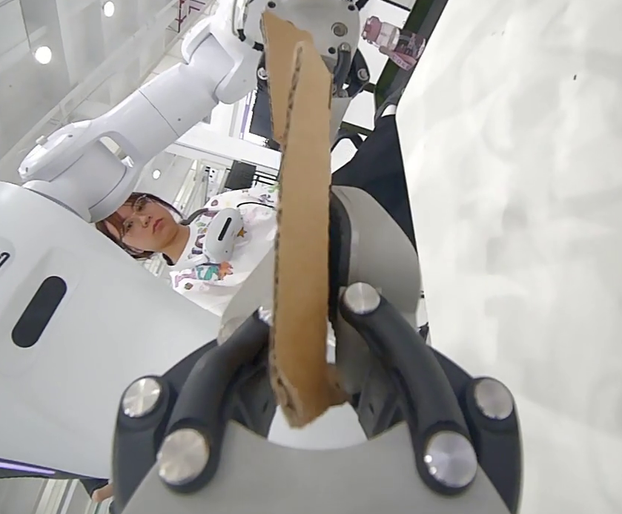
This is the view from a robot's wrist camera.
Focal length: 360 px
Input: Please compare pixel x=143, y=47 and pixel x=69, y=348 and say which is nearer to the camera.
Output: pixel x=69, y=348
Input: What is the range offset of pixel x=427, y=5 behind pixel x=586, y=285? No need to be exact.
Output: 74 centimetres
Input: Checking: how far is pixel x=425, y=279 from my camera right now? No need to be exact.
Output: 45 centimetres
Input: distance camera pixel x=90, y=133
No need to be exact.
Output: 49 centimetres
Input: How much distance separates the camera from pixel x=26, y=122? No need to be exact.
Output: 451 centimetres
